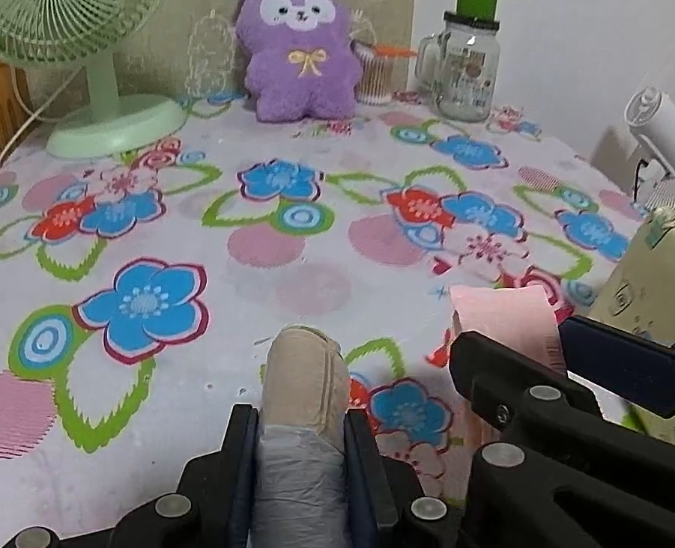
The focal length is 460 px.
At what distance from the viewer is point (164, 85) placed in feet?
1.902

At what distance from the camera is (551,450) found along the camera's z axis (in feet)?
0.242

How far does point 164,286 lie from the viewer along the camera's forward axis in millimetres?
279

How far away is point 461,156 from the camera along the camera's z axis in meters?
0.471

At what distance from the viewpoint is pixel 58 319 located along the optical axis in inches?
9.74

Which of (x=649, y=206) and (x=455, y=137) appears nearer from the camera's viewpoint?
(x=455, y=137)

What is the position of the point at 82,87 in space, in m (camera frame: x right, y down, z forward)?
(-0.349, -0.269, 0.536)

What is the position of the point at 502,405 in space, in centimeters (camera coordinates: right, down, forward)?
(3.9, 3.0, 10.0)

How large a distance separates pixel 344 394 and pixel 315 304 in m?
0.157

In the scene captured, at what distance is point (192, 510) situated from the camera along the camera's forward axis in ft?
0.239

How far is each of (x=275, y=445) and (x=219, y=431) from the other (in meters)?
0.113

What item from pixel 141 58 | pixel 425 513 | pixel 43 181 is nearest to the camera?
pixel 425 513

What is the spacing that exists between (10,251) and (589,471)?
387 millimetres

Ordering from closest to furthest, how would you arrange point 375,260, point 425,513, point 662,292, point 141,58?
point 425,513 < point 662,292 < point 375,260 < point 141,58

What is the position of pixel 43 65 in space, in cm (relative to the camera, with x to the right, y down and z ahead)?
(-27.6, -20.8, 34.5)

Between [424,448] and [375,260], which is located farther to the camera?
[375,260]

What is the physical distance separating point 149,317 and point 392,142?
1.081 feet

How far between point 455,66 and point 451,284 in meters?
0.363

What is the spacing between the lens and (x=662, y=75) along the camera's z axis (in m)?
0.733

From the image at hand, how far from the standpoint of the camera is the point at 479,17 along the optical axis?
19.31 inches

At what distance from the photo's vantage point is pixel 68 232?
324 millimetres

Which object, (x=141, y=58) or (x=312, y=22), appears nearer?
(x=312, y=22)

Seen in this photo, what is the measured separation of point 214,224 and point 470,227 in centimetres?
20.0
